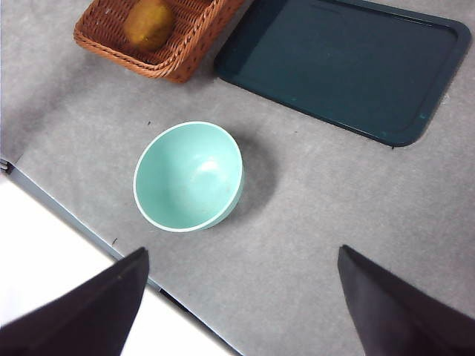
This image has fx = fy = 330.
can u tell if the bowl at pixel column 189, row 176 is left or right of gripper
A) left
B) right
A
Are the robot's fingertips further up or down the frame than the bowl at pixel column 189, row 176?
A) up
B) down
B
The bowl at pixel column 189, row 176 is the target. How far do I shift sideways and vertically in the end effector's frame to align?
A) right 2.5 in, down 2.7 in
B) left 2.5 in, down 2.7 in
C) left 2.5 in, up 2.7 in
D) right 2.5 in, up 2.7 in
B
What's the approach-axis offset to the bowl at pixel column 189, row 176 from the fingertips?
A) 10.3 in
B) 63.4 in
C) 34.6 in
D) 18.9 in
A
